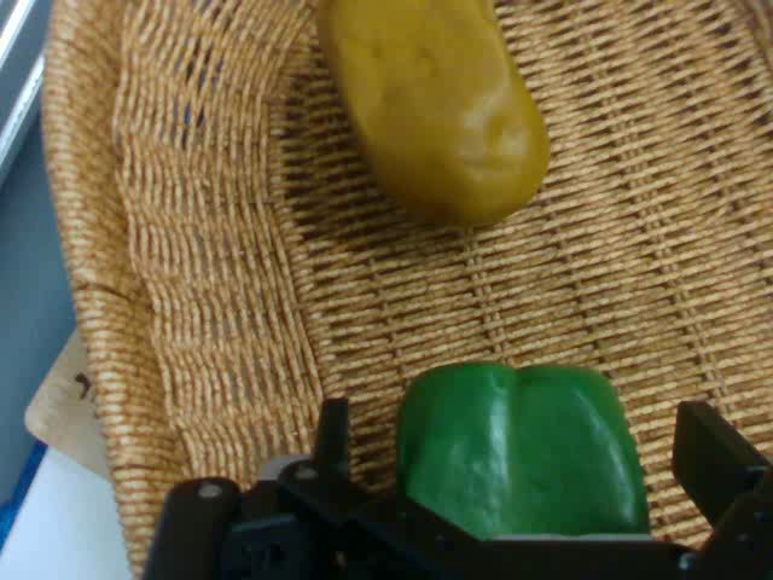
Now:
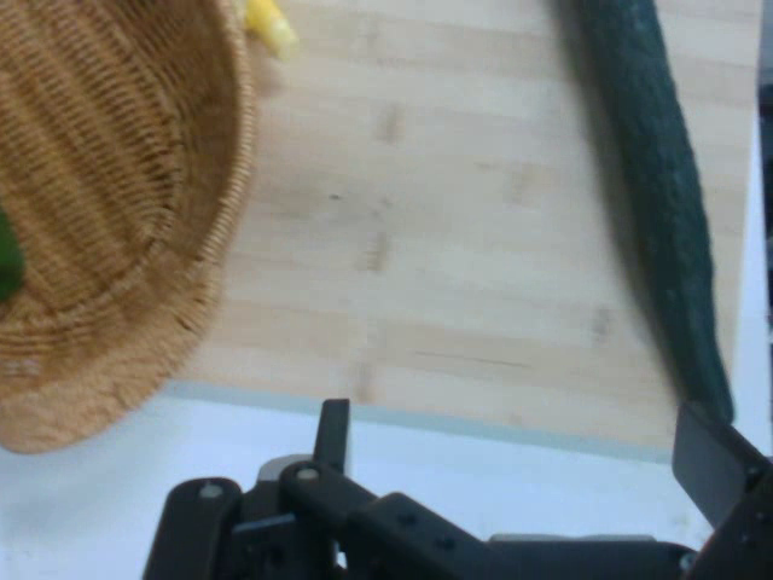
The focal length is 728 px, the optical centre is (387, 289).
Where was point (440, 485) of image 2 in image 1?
out of view
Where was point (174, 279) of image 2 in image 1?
out of view
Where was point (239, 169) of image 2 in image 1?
out of view
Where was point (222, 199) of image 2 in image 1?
out of view
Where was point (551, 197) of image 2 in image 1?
out of view
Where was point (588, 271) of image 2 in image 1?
out of view
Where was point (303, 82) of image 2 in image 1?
out of view
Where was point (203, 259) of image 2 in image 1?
out of view
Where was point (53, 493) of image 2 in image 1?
out of view
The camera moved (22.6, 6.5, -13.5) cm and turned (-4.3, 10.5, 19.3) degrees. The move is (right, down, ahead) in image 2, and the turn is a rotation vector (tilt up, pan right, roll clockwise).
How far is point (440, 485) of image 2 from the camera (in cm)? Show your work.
Match in image 1: out of view, so can't triangulate
Depth ≈ 37.6 cm
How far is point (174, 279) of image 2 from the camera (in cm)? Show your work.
Match in image 1: out of view, so can't triangulate
Depth ≈ 34.3 cm
